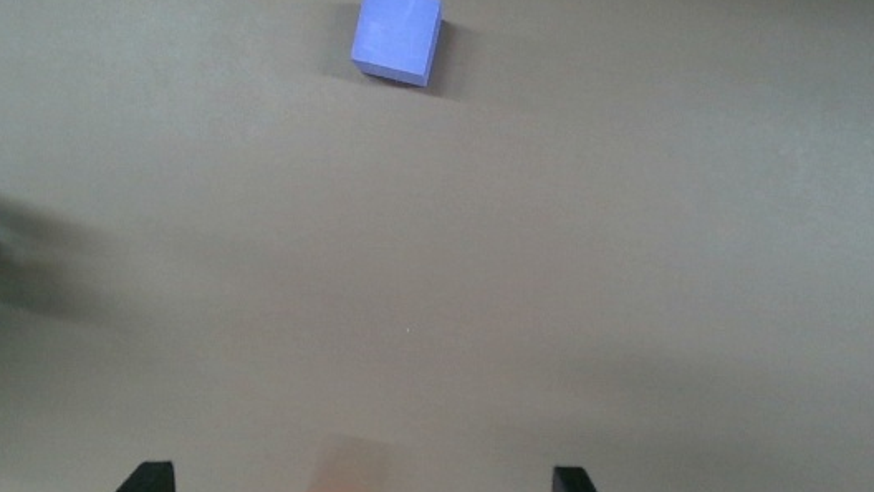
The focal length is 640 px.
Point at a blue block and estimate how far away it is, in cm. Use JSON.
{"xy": [398, 27], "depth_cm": 49.3}
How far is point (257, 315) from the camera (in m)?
0.585
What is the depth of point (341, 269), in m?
0.577
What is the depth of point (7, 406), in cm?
60.5
